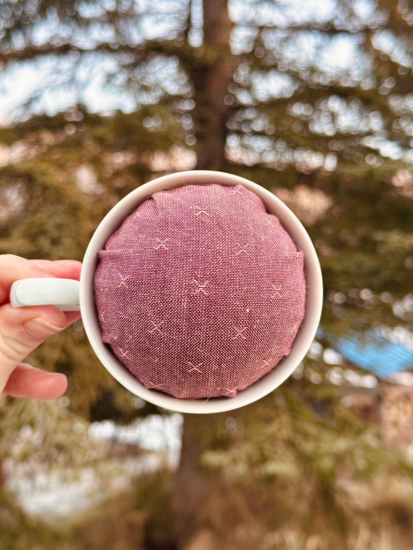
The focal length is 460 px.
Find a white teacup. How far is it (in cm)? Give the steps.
Pixel: (87, 302)
Edge pixels: (12, 286), (320, 300)
Span in the image = √((320 − 12)² + (300 − 286)²) = 308 px
Physical span ≈ 10.8 cm
Depth = focal length × physical span ÷ span in the image = 460 × 10.8 ÷ 308 = 16.1 cm
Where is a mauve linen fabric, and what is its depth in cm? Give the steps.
Pixel: (200, 291)
Edge pixels: (169, 394), (232, 187)
Span in the image = √((232 − 169)² + (394 − 187)²) = 216 px
Physical span ≈ 6.9 cm
Depth = focal length × physical span ÷ span in the image = 460 × 6.9 ÷ 216 = 14.7 cm
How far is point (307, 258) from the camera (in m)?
0.163
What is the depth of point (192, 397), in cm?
16.3
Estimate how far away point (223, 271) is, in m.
0.142
